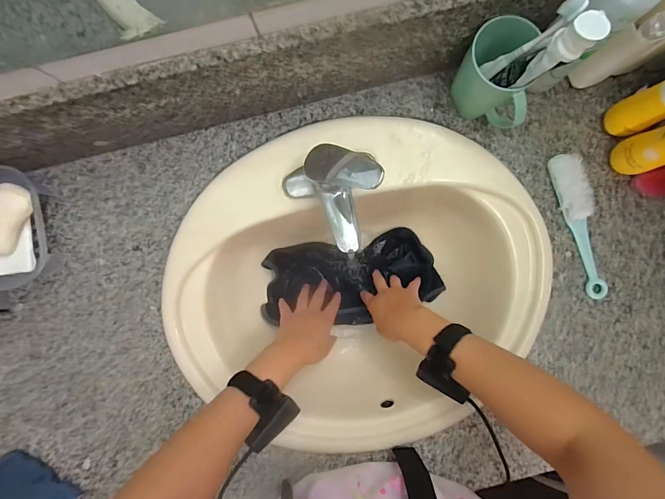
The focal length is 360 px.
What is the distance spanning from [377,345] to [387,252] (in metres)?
0.160

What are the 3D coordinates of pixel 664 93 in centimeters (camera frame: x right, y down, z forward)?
(37.9, -17.9, 38.5)

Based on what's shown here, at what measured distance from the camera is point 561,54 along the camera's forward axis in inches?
12.90

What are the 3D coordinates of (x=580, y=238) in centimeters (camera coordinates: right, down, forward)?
(35.3, -1.5, 48.7)

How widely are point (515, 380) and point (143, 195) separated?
0.528 m

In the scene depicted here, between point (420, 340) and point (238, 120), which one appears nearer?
point (420, 340)

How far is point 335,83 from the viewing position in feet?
1.540

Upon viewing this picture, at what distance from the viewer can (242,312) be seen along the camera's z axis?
1.843 ft

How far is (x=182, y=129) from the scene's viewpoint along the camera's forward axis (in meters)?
0.502

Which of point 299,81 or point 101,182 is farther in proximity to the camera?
point 101,182

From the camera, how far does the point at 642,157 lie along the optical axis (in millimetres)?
427

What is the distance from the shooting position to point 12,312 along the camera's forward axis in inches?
20.47

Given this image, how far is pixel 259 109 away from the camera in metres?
0.497

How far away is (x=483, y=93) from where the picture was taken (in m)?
0.419

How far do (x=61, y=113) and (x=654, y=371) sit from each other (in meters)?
0.815

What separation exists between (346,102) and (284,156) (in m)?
0.118

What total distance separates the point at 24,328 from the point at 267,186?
0.395 metres

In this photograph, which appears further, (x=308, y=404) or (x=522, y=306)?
(x=308, y=404)

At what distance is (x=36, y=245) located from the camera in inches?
18.94

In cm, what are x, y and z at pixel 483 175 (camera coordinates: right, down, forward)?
(21.3, -10.4, 49.0)

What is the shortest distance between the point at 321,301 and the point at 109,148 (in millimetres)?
368
